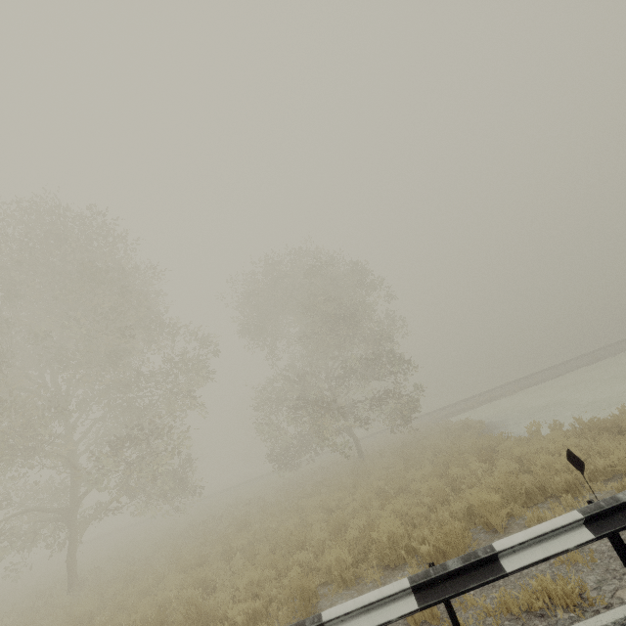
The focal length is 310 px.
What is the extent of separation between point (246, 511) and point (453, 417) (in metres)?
22.8

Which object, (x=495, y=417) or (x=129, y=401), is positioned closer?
(x=129, y=401)

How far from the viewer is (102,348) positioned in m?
15.2

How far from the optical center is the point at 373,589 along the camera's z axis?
5422mm

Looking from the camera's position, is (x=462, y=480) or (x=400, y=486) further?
(x=400, y=486)

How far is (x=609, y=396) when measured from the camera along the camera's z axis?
15.2m

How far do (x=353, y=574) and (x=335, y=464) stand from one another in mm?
16586

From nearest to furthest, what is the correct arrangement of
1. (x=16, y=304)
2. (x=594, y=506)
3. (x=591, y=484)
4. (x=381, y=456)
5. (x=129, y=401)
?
1. (x=594, y=506)
2. (x=591, y=484)
3. (x=16, y=304)
4. (x=129, y=401)
5. (x=381, y=456)

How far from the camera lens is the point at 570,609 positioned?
3395 millimetres

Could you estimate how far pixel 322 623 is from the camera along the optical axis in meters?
3.32

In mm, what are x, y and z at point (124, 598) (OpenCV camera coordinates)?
(-5640, 8540, 9375)

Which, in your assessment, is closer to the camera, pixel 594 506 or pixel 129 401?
pixel 594 506

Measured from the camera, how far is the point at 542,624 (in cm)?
345

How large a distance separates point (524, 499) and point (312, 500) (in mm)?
9434

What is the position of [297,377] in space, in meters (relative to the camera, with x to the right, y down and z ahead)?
(-0.97, 4.12, 20.11)

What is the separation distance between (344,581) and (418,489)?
464cm

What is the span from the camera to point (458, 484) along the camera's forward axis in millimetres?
8789

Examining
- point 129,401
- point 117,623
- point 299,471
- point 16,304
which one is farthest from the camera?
point 299,471

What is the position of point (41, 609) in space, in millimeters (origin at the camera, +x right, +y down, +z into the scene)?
(-9898, 10826, 11414)

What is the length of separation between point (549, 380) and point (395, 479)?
93.3 ft

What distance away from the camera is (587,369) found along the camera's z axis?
31.0 metres

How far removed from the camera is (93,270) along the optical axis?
587 inches
